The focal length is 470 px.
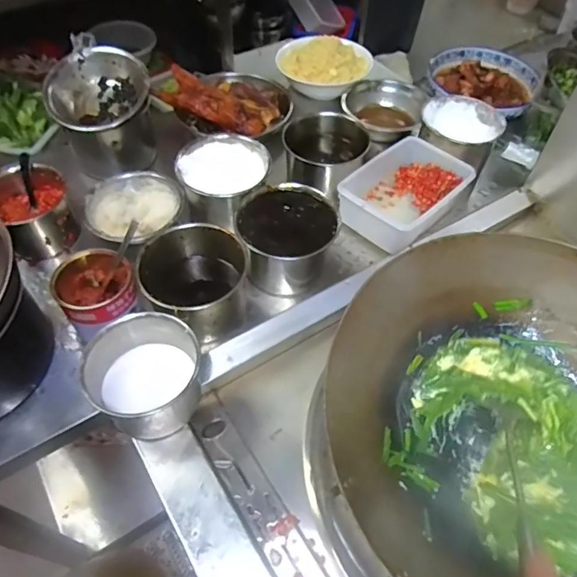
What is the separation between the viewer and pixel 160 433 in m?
0.57

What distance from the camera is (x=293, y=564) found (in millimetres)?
558

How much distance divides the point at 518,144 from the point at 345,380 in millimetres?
668

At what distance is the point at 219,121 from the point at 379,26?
5.221ft

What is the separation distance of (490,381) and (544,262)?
7.25 inches

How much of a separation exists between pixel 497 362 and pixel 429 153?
41.3 centimetres

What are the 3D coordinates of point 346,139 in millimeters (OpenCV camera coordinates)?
(104, -267, 841)

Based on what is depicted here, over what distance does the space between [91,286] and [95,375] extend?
0.460ft

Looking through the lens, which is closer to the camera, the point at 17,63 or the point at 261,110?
the point at 261,110

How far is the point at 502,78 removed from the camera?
1.03m

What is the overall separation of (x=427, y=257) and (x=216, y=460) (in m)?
0.39

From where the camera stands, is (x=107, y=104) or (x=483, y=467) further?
(x=107, y=104)

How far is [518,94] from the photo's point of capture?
1017 mm

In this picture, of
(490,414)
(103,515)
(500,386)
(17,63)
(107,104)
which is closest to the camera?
(500,386)

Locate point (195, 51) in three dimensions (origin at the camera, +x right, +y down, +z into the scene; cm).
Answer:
(-43.0, -109.2, 218.2)

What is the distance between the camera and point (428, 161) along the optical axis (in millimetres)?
856

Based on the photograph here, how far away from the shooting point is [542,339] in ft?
2.17

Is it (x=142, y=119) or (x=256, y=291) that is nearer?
(x=256, y=291)

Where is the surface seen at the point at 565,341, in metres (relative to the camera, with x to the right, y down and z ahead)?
(0.390, 0.074, 0.654)

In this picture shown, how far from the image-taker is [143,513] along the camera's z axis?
1.09 metres

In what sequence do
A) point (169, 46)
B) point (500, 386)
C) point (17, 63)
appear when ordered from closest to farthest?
1. point (500, 386)
2. point (17, 63)
3. point (169, 46)

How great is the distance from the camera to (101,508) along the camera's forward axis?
112.6 centimetres

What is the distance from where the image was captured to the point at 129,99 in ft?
2.72
